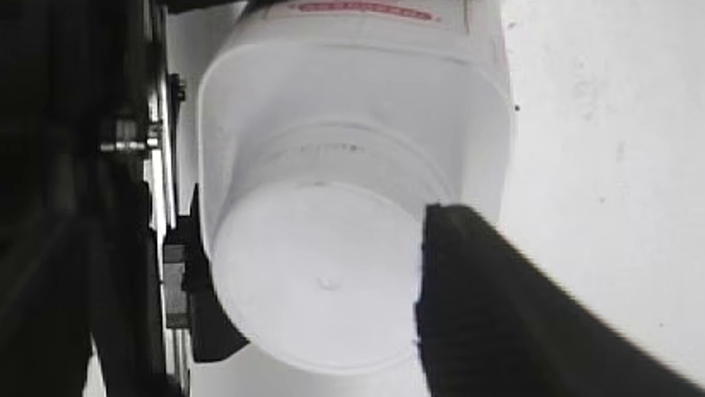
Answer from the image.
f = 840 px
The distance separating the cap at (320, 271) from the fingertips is 1.1 centimetres.
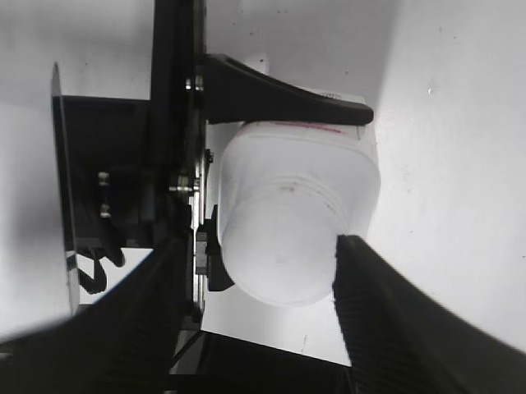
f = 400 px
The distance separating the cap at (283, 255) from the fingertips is 0.8 centimetres.
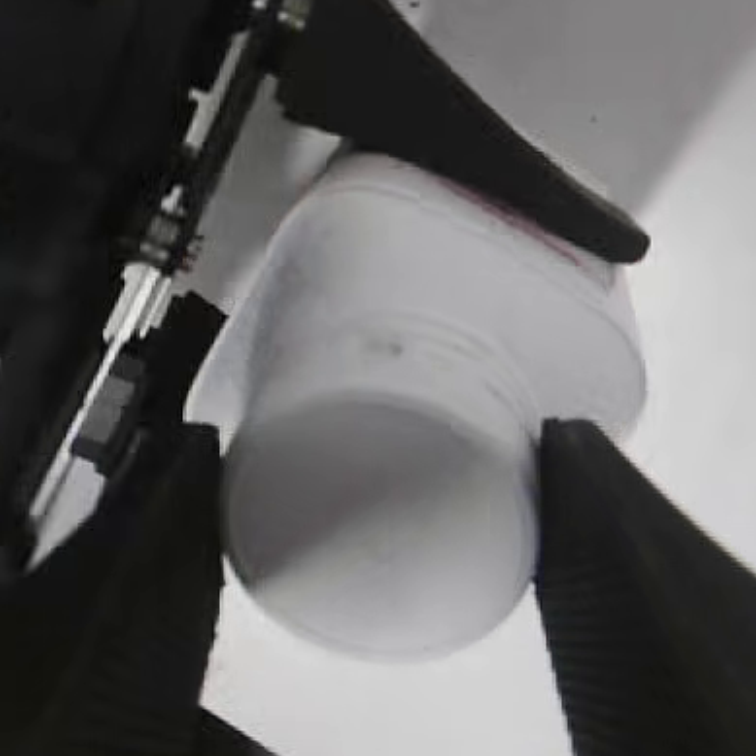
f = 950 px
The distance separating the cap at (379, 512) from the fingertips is 1.2 centimetres.
